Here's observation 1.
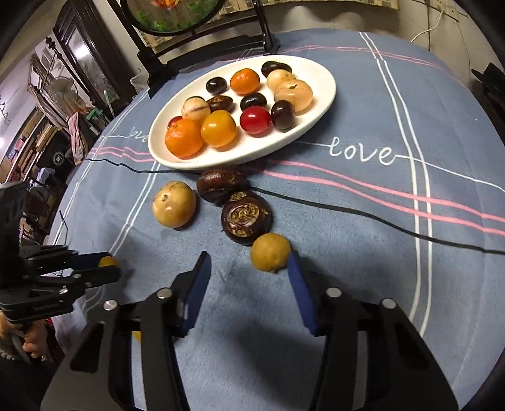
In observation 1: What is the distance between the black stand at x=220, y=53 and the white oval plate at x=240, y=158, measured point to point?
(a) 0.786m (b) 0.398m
b
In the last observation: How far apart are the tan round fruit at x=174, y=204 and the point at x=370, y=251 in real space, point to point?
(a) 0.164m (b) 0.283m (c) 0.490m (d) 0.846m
a
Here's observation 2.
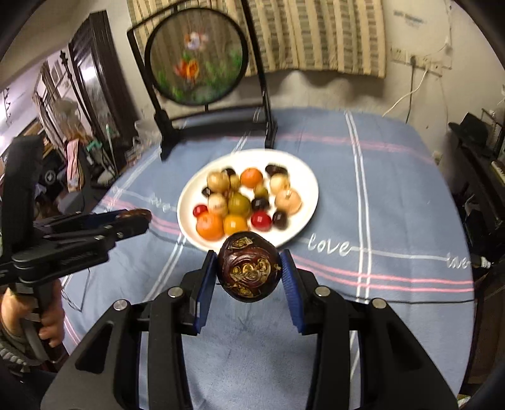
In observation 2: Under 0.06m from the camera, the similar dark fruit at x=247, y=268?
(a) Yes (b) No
b
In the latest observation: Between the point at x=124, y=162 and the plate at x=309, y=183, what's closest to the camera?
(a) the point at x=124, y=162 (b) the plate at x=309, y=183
b
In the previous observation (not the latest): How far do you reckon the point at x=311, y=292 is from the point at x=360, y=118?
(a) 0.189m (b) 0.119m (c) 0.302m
a
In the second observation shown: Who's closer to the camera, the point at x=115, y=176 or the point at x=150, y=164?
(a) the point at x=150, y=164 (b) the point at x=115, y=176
a
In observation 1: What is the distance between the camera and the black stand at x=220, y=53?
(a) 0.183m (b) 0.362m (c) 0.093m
b
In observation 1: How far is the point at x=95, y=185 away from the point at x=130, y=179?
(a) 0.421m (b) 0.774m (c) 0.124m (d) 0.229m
c
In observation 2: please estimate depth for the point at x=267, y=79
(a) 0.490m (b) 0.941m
b
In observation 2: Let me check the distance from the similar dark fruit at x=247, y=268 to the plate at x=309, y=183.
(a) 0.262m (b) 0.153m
a
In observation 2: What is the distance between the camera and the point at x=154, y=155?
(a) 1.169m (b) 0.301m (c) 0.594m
c
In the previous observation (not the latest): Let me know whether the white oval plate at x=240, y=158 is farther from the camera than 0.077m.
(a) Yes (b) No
a
